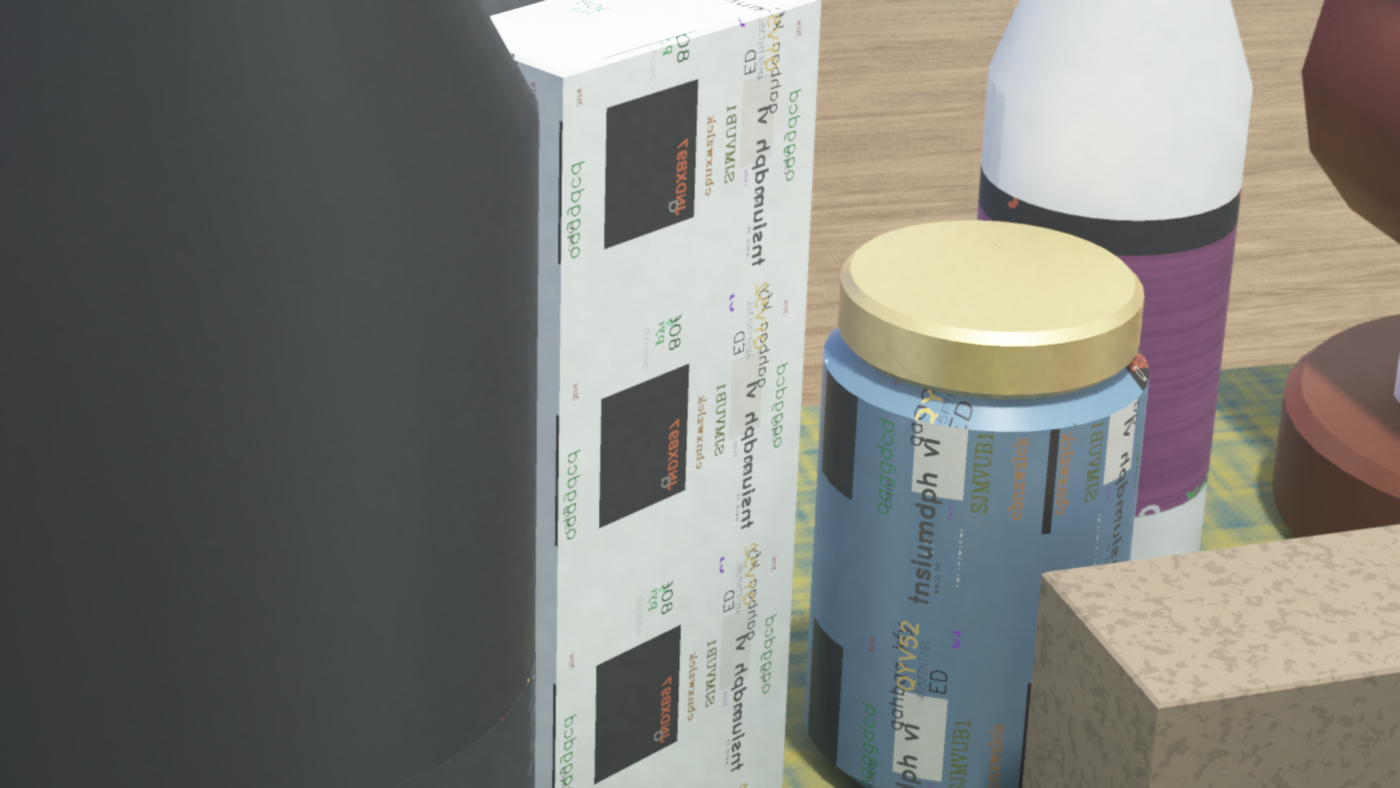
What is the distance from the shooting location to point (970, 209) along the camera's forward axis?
3.19 meters

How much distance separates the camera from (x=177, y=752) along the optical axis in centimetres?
36.7

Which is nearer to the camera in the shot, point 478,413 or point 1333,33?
point 478,413

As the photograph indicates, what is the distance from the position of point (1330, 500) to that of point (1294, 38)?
10.111 ft

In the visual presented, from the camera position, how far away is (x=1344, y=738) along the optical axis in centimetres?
58.4

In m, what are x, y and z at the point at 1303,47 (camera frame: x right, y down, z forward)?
(0.745, -0.428, 3.715)

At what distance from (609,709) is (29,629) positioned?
0.25 metres

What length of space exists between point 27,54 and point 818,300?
8.626ft

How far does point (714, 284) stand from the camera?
58.0 cm

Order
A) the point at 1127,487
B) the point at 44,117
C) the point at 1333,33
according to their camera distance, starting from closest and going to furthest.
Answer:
the point at 44,117, the point at 1127,487, the point at 1333,33

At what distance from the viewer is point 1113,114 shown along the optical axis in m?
0.66

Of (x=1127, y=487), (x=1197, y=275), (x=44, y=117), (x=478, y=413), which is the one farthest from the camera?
(x=1197, y=275)

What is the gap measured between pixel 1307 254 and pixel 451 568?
2817mm

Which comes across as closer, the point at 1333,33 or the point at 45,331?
the point at 45,331

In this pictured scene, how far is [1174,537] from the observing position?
2.338 feet

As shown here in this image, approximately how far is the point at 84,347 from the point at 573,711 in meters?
0.26

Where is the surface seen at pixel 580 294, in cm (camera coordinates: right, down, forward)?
(-2.2, -1.8, 55.3)

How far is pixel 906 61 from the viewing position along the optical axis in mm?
3622

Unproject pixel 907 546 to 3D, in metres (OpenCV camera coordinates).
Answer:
(0.043, 0.032, 0.630)

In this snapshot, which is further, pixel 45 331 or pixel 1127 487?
pixel 1127 487

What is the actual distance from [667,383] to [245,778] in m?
0.22

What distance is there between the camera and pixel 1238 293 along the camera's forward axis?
3.01 m

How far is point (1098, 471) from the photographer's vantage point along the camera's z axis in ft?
2.05
